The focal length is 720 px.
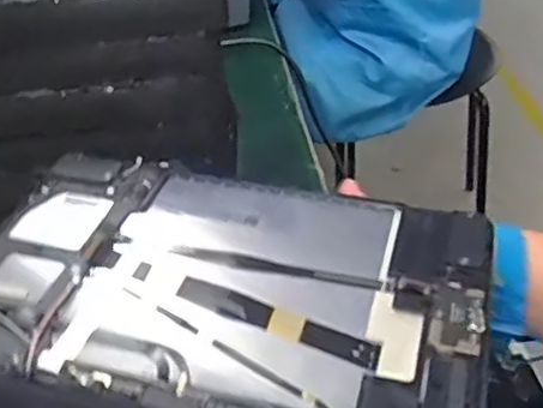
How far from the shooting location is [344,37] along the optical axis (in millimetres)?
1102

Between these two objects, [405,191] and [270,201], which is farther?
[405,191]

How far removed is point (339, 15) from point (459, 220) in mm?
786

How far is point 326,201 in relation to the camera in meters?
0.37

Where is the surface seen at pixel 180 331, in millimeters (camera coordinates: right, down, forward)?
(-38, 54, 309)

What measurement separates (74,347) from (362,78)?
0.88 meters

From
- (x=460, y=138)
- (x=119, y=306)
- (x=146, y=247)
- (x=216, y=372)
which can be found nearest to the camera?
(x=216, y=372)

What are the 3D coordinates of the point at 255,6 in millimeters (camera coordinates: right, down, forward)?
(-18, -233, 839)

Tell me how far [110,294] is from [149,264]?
1.17 inches

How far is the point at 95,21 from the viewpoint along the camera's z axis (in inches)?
16.43

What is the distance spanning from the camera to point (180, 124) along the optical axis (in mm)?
462

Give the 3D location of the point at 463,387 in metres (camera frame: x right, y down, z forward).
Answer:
(0.073, 0.070, 0.279)

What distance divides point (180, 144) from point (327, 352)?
0.707ft

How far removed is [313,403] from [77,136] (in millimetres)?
252

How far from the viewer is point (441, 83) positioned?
1.15 m

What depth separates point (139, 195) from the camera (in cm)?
38.6

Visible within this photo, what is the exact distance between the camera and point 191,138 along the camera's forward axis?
469 mm

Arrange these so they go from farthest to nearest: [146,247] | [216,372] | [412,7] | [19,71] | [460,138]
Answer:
[460,138], [412,7], [19,71], [146,247], [216,372]

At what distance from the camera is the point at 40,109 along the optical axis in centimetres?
43.9

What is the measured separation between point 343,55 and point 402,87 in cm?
10.4

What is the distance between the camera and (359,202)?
1.215 feet

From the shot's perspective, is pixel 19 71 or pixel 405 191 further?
pixel 405 191

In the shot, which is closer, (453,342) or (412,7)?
(453,342)
